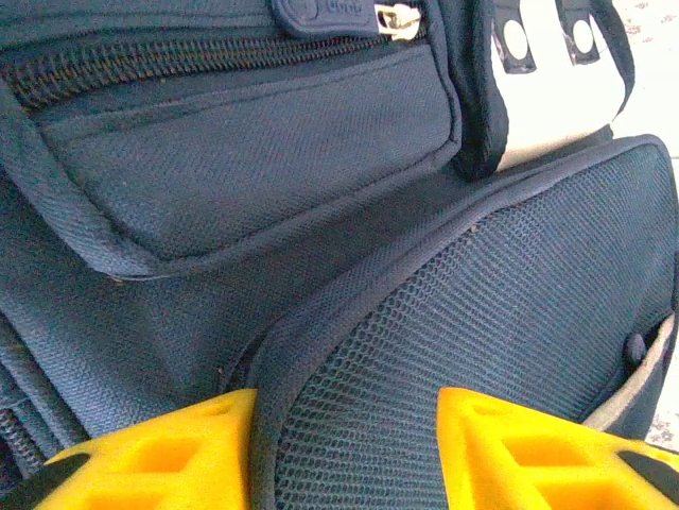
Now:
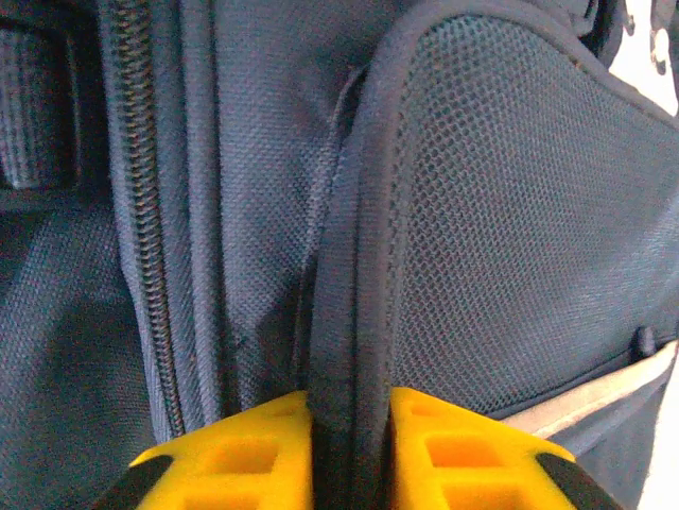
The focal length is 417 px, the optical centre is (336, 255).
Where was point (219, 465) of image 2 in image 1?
on the gripper
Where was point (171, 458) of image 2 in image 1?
on the gripper
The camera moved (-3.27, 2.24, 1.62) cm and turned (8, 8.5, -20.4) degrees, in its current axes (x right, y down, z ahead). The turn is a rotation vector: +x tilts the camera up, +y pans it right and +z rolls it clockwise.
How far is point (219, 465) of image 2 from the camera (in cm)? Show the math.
Match in image 1: it moves with the camera, so can't triangulate
Estimated depth ≈ 6.6 cm
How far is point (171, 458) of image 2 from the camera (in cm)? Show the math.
Match in image 1: it moves with the camera, so can't triangulate
Estimated depth ≈ 6.3 cm
